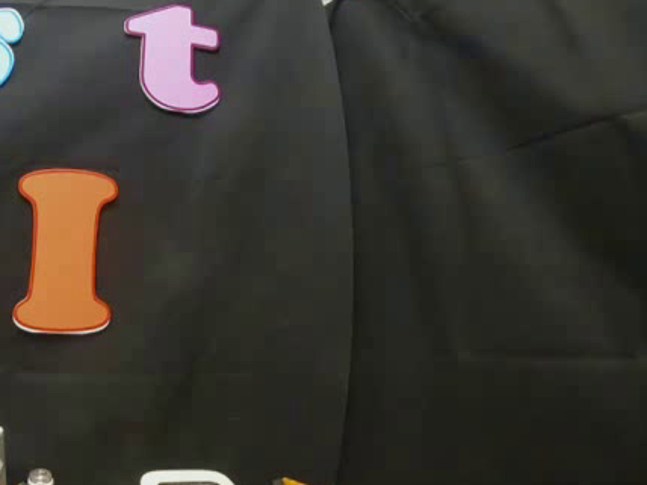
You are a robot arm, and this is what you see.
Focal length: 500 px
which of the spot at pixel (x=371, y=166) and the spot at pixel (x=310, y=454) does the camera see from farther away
The spot at pixel (x=371, y=166)
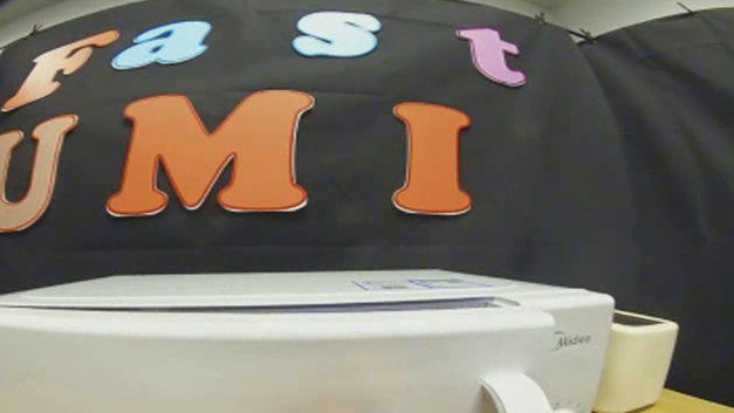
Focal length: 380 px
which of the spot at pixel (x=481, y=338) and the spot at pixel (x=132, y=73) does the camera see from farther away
The spot at pixel (x=132, y=73)
